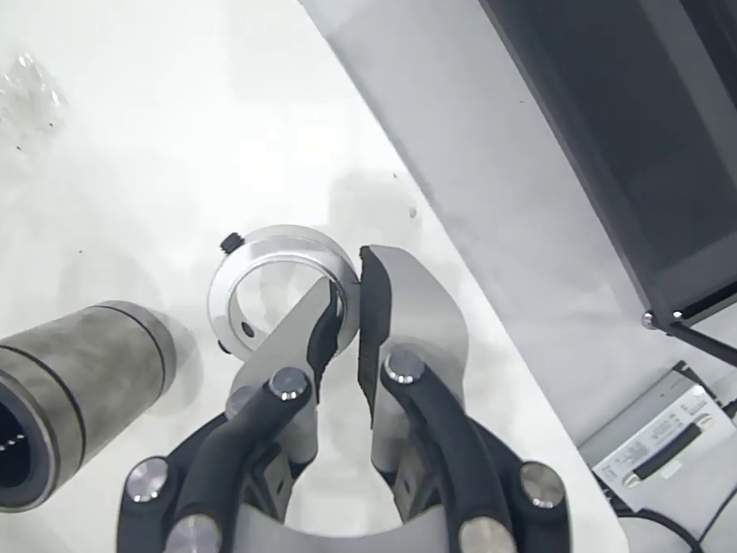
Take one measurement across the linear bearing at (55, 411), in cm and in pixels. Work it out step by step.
Actual size: about 4.8 cm
Edges: (23, 331), (79, 469)
Apparent size = sqrt((79 - 23)^2 + (469 - 331)^2) = 149 px
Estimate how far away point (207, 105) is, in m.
0.15
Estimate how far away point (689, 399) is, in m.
0.66
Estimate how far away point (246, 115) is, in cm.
15.0
